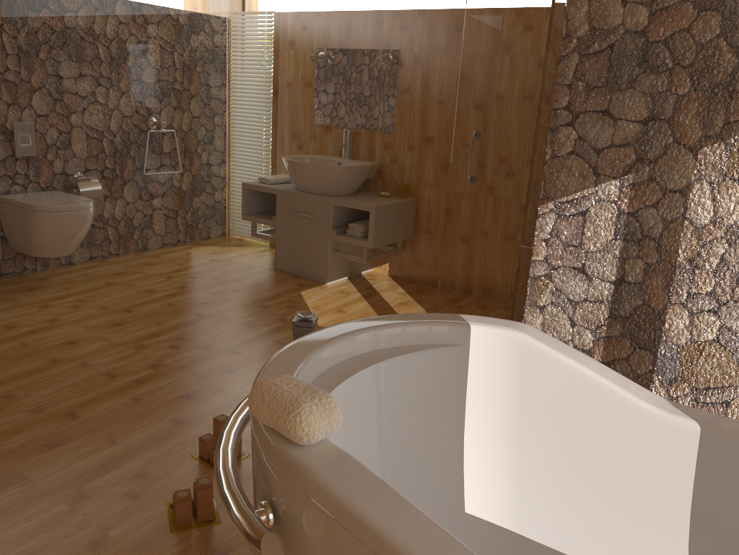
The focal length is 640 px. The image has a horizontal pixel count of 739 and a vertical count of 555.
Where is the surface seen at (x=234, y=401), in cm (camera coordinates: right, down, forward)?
(-54, 50, 258)

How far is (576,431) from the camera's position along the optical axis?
4.98ft

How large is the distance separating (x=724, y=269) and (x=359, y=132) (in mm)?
2771

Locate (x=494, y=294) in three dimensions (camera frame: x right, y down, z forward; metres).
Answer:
(0.69, 0.09, 3.52)

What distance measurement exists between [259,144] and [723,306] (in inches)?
145

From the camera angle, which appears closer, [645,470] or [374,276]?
[645,470]

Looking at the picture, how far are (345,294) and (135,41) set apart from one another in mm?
2223

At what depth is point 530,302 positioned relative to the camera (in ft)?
8.63

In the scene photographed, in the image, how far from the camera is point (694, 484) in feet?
4.55

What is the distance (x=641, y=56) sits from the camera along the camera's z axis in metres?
2.22

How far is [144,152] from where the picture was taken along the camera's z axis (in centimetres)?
454

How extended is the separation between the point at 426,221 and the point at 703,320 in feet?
7.31

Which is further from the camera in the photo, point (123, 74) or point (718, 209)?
point (123, 74)

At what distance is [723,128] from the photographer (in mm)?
2122

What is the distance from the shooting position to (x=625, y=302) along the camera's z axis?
2.41m

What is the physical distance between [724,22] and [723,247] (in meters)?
0.73

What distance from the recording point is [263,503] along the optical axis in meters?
1.04

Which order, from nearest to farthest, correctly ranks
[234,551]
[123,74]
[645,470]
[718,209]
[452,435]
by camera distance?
[645,470]
[452,435]
[234,551]
[718,209]
[123,74]

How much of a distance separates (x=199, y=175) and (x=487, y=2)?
2.75 m

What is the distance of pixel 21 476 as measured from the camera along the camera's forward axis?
2.02 meters

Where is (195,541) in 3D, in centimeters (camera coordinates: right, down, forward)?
(-48, 73, 178)

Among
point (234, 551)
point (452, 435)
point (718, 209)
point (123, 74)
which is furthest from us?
point (123, 74)

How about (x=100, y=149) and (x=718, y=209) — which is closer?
(x=718, y=209)
